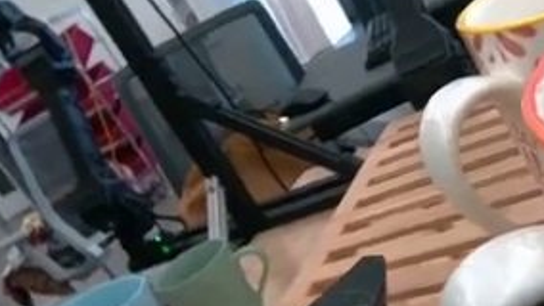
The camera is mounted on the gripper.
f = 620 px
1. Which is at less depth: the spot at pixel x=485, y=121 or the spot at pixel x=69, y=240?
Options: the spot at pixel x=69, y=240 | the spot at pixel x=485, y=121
the spot at pixel x=485, y=121
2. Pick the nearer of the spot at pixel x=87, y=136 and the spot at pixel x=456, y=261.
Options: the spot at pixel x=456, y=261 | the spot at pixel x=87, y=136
the spot at pixel x=456, y=261
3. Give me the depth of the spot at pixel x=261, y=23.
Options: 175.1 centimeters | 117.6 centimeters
175.1 centimeters
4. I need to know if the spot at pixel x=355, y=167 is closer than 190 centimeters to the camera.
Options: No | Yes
Yes
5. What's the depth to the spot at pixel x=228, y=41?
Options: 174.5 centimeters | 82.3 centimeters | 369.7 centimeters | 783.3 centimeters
174.5 centimeters
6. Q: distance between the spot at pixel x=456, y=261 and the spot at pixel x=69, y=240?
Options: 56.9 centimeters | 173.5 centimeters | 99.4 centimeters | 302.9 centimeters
302.9 centimeters
